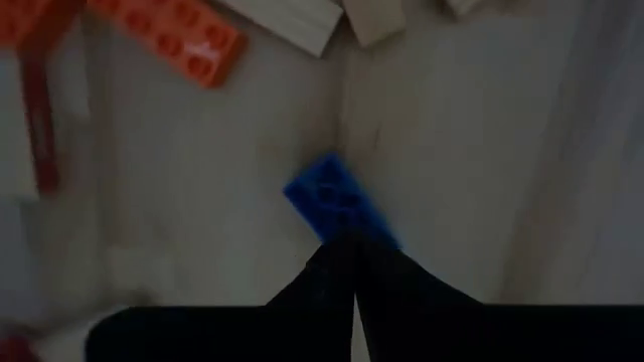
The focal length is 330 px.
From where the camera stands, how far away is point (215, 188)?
0.636 feet

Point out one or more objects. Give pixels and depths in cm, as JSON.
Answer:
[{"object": "orange brick", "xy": [182, 35], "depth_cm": 15.7}, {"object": "blue brick", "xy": [337, 205], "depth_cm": 16.4}, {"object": "tan bar", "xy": [293, 23], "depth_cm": 16.9}]

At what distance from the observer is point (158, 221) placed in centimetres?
20.0

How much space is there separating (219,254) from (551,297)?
216 mm

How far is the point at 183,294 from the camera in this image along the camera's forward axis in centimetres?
21.4

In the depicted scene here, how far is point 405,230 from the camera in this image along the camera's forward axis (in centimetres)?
19.9

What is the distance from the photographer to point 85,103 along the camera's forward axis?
0.595ft

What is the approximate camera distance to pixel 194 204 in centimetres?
19.7

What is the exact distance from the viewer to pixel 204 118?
0.183 meters

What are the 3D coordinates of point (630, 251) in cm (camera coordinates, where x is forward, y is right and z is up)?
(20.0, 19.0, -4.3)

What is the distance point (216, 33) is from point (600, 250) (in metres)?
0.255

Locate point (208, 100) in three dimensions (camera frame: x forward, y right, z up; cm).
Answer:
(18.0, -6.3, 4.6)

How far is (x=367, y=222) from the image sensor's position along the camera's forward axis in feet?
0.547

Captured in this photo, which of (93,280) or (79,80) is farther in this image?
(93,280)

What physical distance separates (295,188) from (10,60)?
0.518 ft

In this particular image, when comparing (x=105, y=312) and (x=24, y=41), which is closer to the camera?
(x=24, y=41)
